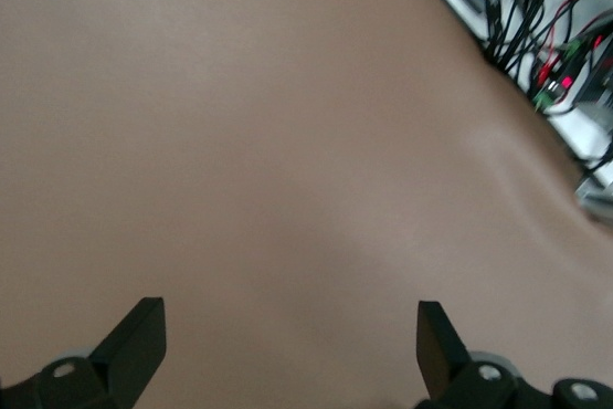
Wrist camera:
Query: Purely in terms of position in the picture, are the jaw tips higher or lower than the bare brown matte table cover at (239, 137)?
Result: Lower.
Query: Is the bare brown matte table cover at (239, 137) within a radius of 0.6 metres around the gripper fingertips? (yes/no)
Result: Yes.
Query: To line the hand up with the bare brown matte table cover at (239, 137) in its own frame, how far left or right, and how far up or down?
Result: Left: 0.094 metres / up: 0.063 metres.
